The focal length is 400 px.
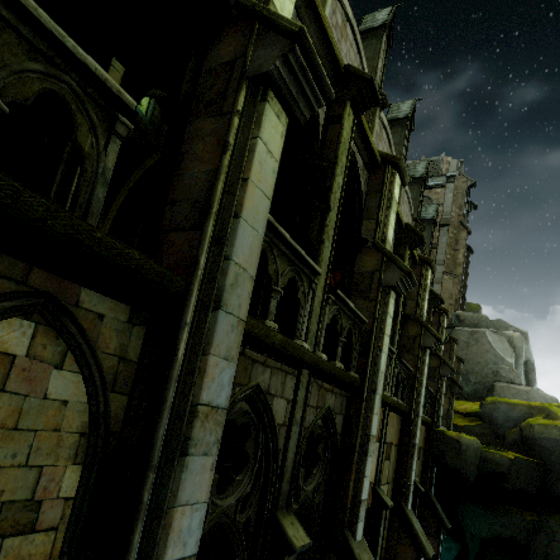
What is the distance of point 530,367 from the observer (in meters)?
36.6

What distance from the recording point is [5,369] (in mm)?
2510

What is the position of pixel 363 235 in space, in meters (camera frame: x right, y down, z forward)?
(1.95, -0.99, 10.01)

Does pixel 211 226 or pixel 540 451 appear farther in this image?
pixel 540 451

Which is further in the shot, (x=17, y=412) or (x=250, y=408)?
(x=250, y=408)

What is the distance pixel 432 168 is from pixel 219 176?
4180 cm

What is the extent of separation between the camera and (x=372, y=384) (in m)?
8.69

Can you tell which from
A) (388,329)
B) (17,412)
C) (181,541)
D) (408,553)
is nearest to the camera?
(17,412)

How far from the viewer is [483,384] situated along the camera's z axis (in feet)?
100

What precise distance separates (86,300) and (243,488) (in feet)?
11.6

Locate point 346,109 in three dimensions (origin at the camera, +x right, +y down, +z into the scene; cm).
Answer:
(117, -302, 785)

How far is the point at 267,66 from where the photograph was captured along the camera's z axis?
4.27 m

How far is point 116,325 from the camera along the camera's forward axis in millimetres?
3316

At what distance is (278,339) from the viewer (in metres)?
5.41

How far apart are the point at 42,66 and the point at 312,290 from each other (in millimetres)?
4632

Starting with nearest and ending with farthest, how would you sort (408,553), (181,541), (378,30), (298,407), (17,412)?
1. (17,412)
2. (181,541)
3. (298,407)
4. (408,553)
5. (378,30)

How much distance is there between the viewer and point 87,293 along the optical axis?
3.08 m

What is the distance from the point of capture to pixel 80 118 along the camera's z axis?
319 cm

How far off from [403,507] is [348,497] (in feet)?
20.1

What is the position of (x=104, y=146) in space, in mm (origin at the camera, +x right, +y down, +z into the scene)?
(-1455, -1086, 3377)

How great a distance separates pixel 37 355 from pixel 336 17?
16961 millimetres

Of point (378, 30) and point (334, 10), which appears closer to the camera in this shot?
point (334, 10)

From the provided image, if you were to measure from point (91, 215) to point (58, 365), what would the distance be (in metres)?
1.21
